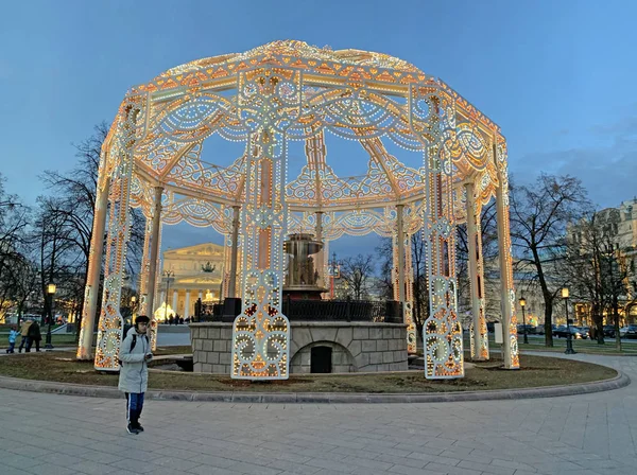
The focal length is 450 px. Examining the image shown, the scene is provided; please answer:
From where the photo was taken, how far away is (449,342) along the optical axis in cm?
1029

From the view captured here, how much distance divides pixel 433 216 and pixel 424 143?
1825 millimetres

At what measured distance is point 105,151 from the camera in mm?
14102

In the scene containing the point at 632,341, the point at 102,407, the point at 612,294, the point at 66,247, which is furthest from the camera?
the point at 632,341

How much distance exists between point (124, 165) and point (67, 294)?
63.1ft

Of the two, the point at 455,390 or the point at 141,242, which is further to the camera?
the point at 141,242

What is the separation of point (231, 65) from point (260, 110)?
1.55m

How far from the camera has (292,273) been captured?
1433 centimetres

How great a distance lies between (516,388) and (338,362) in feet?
14.0

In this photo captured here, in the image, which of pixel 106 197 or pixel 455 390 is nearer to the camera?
pixel 455 390

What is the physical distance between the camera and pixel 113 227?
12.0 meters

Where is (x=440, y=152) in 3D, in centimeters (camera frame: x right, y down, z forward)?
(298, -209, 1112)

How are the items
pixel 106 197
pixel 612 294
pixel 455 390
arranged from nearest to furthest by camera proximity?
1. pixel 455 390
2. pixel 106 197
3. pixel 612 294

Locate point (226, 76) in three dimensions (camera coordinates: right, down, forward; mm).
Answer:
(-2244, -3931, 11102)

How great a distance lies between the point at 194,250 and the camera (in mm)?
66375

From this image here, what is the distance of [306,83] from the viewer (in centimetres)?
1118

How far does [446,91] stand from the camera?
11562mm

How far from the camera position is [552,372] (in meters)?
12.1

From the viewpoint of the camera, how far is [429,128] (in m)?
11.1

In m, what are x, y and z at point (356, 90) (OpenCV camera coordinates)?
(0.91, -3.55, 10.97)

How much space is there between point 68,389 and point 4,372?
3.49 meters

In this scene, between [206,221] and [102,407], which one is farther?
[206,221]

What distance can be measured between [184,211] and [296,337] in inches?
411
